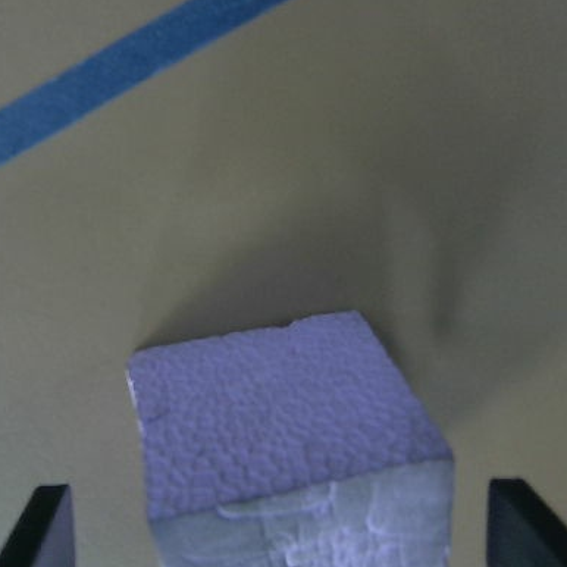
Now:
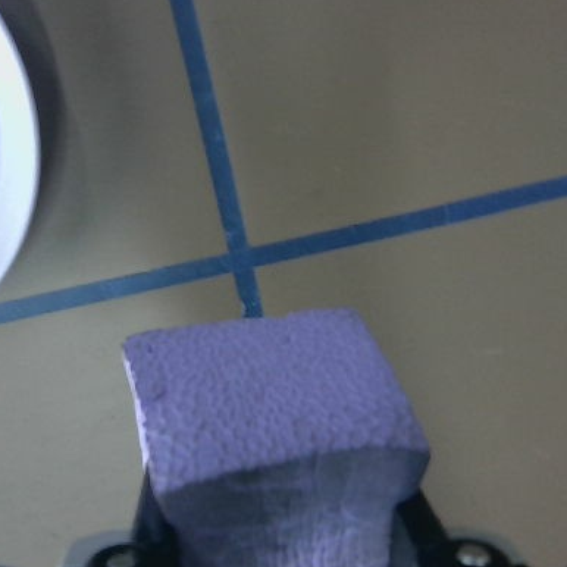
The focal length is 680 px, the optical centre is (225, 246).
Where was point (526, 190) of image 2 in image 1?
[113, 52]
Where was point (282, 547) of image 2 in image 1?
moved
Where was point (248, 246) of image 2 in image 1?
out of view
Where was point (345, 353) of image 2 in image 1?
moved
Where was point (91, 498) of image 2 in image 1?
out of view
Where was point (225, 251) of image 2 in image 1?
out of view
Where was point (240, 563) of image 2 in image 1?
moved
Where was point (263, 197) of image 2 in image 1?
out of view
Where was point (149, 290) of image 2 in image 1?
out of view
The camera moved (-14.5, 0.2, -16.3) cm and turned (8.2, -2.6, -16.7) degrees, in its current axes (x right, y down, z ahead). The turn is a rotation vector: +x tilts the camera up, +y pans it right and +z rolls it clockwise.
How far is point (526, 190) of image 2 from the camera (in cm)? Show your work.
Match in image 1: (113, 52)
Lens distortion: small
With the camera's turn undone = (113, 52) rotated by (-8.2, 2.6, 16.7) degrees = (192, 135)
Disparity in x = 192 - 526 = -334 px
Pixels from centre = 192 - 225 = -33 px
Depth = (focal length * move right - pixels from centre * move ahead) / disparity = (680 * (-14.5) - (-33) * (-16.3)) / (-334) = (-9860 - 537.9) / (-334) = -10397.9 / (-334) = 31.1 cm
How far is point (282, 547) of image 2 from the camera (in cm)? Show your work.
Match in image 1: it moved, so can't triangulate
Depth by eye: about 13.6 cm
